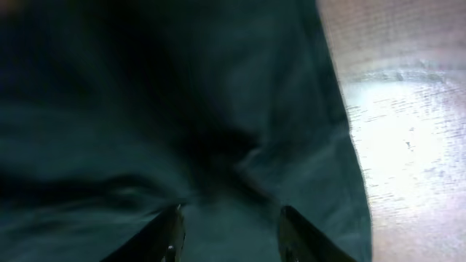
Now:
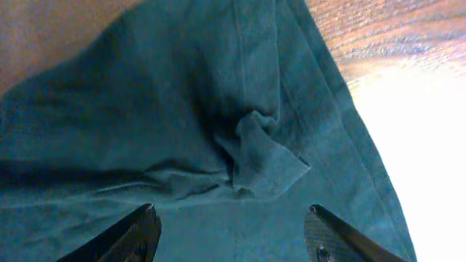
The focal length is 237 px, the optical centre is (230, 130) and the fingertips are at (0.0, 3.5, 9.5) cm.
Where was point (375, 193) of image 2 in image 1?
[350, 212]
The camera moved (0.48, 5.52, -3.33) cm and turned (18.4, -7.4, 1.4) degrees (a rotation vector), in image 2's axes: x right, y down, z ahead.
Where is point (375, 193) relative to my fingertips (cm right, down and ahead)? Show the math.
Same point in image 1: (350, 212)
Lens distortion: small
Without the rotation = (350, 212) rotated by (-18.4, 7.4, -1.4) degrees = (425, 321)
Parallax in y = 321 - 193 = 128 px
Pixels from centre = 321 - 130 = 191 px
Depth = (focal length * move down - pixels from centre * move ahead) / parallax = (237 * 5.52 - 191 * (-3.33)) / 128 = (1308.24 - (-636.03)) / 128 = 1944.27 / 128 = 15.2 cm
Right of the camera = (x - centre x) * depth / focal length = (375 - 230) * 15.2 / 237 = 9.3 cm
Down from the camera = (y - centre y) * depth / focal length = (193 - 130) * 15.2 / 237 = 4.0 cm
Offset = (right, down, depth) - fingertips = (9.3, 4.0, 15.2) - (0.0, 3.5, 9.5) = (9.3, 0.5, 5.7) cm
Between the fingers? no
